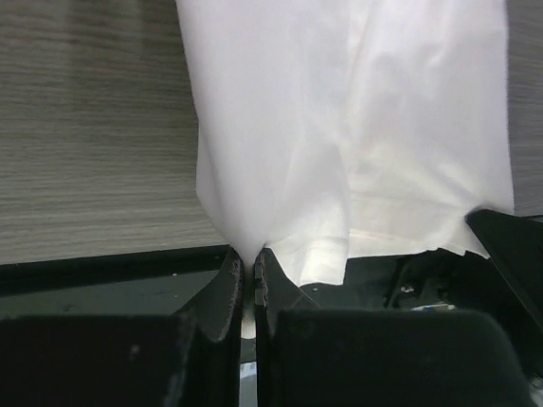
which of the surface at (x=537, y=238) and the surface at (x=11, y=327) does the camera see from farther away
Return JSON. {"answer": "surface at (x=537, y=238)"}
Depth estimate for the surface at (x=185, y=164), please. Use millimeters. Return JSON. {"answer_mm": 220}
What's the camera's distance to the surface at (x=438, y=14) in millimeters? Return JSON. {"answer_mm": 227}
